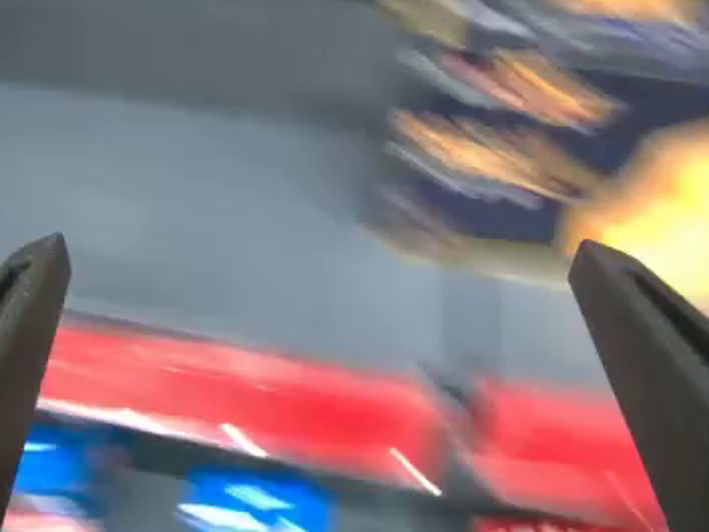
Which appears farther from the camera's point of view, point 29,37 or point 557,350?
point 29,37

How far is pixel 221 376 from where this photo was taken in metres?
0.26

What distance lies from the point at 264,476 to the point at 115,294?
0.29 meters

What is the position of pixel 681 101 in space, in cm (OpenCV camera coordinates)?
(11.8, -6.0, 25.2)

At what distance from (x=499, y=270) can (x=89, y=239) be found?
183mm

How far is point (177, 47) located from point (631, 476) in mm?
323

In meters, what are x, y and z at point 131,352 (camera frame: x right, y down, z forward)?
(-0.090, 0.035, 0.253)

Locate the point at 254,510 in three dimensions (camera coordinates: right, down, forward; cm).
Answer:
(-7.8, 18.8, 48.9)

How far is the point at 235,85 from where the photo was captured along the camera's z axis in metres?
0.36

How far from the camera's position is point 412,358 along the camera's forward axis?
263mm

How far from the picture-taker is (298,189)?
0.32 meters

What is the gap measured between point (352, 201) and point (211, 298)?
8.7 cm

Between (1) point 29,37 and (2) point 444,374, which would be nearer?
(2) point 444,374

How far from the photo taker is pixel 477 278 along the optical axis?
293 millimetres

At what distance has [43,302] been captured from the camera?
103 millimetres

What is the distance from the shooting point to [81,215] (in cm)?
28.8

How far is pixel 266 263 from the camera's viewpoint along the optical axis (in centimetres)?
28.4

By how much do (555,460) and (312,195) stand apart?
0.16 metres

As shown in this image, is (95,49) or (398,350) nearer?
(398,350)

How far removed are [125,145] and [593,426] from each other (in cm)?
24.9

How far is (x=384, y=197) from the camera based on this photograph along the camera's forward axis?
0.32 m
